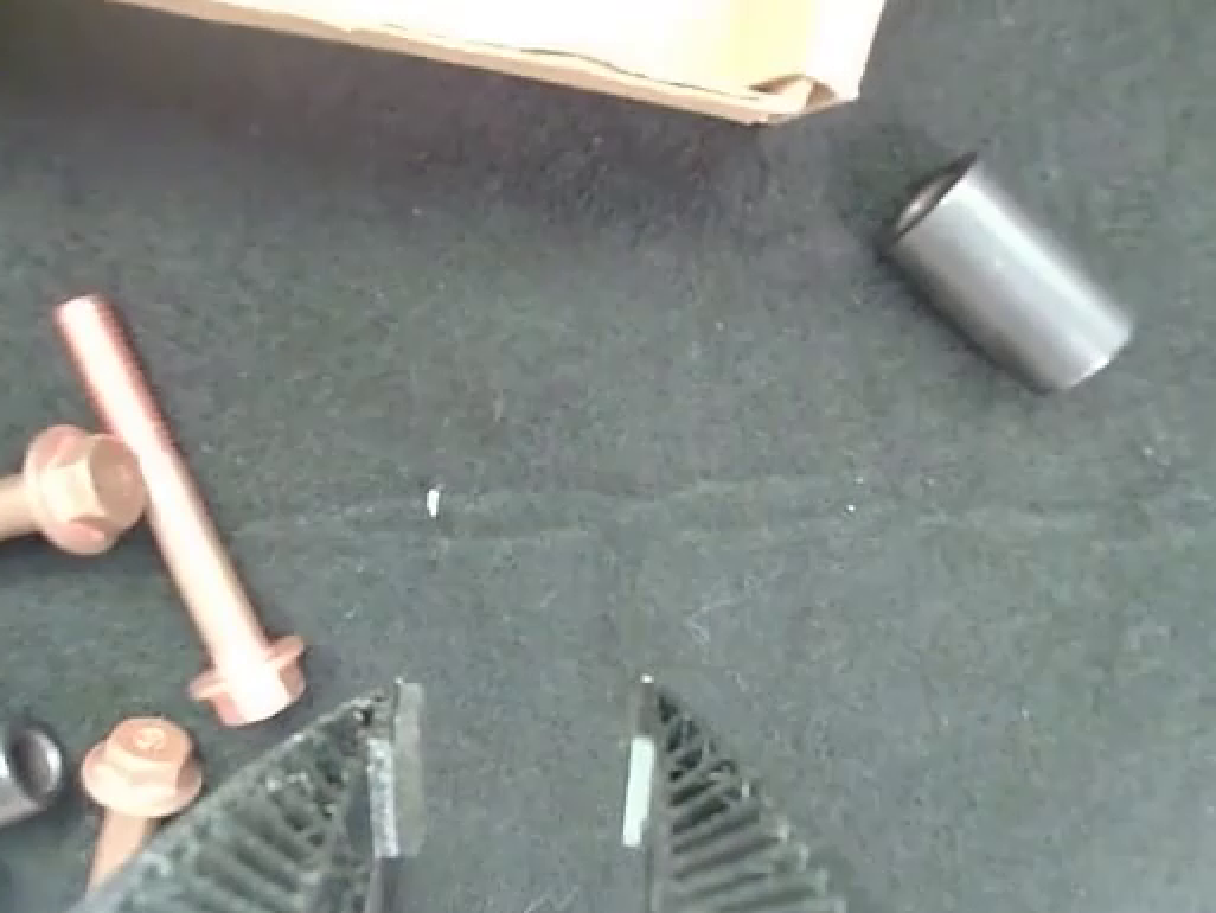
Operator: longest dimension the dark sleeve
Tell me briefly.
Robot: close to 1.5 inches
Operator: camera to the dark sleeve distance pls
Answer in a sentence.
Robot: The depth is 6.4 inches.
